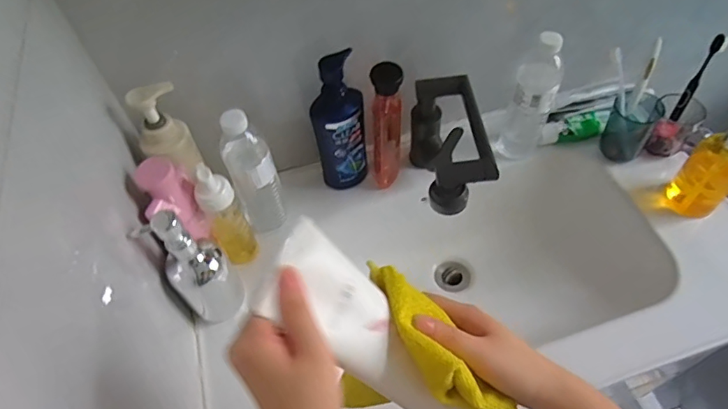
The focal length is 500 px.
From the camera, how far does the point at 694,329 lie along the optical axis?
66.0 centimetres

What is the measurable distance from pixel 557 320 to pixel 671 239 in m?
0.205

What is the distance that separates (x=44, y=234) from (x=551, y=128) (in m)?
0.715

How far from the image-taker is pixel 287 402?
0.301m

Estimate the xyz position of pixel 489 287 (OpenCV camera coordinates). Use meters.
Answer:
(0.214, 0.141, 0.847)

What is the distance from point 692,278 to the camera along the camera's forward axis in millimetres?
682

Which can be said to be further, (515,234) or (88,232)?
(515,234)

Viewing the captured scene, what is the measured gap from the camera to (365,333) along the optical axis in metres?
0.349

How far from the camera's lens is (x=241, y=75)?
0.718 metres

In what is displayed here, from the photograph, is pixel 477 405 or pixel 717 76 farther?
pixel 717 76

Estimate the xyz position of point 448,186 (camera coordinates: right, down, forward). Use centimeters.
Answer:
(10.2, -2.2, 59.5)

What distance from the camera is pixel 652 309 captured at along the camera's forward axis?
2.248 feet

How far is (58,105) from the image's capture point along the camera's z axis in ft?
1.525

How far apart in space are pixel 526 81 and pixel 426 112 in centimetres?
14.7

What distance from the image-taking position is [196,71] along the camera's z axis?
693 millimetres

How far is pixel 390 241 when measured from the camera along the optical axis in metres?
0.843

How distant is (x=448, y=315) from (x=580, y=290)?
1.521ft

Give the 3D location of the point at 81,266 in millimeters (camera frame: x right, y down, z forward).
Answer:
(-242, 53, 425)

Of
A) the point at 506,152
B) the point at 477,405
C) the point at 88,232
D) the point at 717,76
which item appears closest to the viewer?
the point at 477,405

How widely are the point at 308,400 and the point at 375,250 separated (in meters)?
0.543

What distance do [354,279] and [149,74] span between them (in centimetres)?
47.5

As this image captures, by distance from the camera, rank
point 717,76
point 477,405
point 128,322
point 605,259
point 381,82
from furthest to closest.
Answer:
point 717,76 > point 605,259 > point 381,82 > point 128,322 > point 477,405
